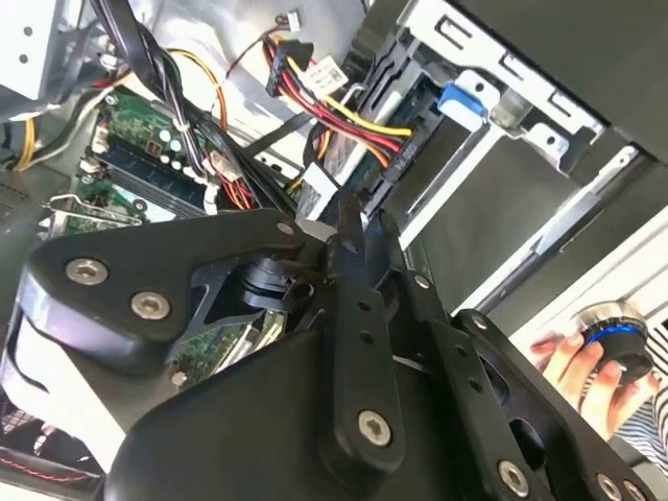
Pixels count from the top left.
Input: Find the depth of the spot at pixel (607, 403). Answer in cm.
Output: 37
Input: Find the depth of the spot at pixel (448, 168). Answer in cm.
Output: 17
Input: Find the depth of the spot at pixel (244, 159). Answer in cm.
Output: 26
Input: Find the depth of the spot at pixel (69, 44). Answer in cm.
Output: 21
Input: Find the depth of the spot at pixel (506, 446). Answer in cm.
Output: 7
